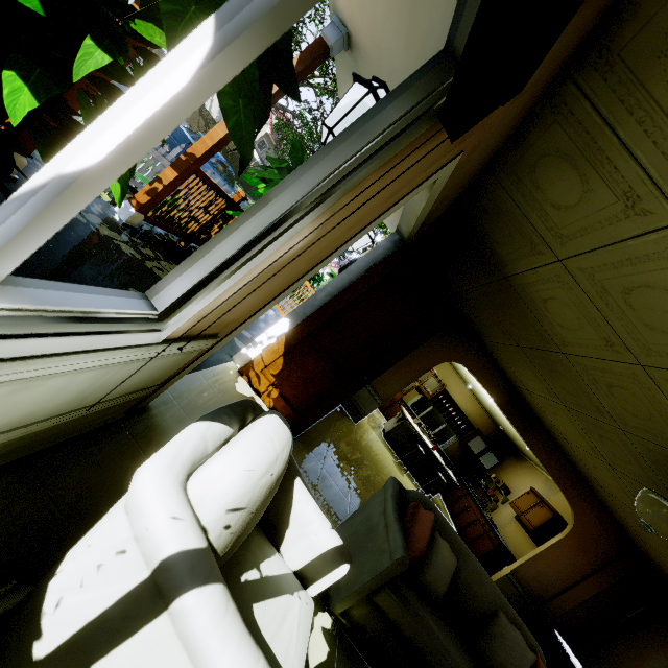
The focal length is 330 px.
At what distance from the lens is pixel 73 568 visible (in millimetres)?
773

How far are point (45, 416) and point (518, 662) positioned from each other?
135 inches

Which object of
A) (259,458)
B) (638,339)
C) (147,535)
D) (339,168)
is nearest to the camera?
(147,535)

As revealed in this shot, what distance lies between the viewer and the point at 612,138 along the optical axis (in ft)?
5.26

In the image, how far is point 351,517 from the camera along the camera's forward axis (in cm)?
273

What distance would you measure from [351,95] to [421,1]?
1307 mm

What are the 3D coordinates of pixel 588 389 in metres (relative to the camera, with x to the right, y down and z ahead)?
(2.72, 0.60, 3.58)

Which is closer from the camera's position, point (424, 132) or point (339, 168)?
point (339, 168)

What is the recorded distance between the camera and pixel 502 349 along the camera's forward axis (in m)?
5.23

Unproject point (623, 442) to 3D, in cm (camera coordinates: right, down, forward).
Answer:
(317, 118, 366)

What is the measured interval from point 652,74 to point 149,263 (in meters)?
3.65

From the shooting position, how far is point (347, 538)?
8.30ft

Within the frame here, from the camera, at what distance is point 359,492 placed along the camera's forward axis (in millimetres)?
4211

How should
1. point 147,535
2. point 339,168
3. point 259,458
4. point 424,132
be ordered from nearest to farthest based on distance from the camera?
point 147,535 → point 259,458 → point 339,168 → point 424,132

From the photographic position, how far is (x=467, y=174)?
2350 millimetres

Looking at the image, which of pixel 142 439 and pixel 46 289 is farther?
pixel 142 439

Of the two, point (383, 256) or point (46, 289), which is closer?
point (46, 289)

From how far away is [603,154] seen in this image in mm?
1695

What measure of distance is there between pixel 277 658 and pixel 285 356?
99.1 inches

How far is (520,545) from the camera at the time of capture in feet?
25.4

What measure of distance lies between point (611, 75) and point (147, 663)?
8.26 ft

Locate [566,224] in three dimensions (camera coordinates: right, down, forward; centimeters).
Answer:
(156, -73, 225)

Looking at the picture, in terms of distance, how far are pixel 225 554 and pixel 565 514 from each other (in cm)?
949
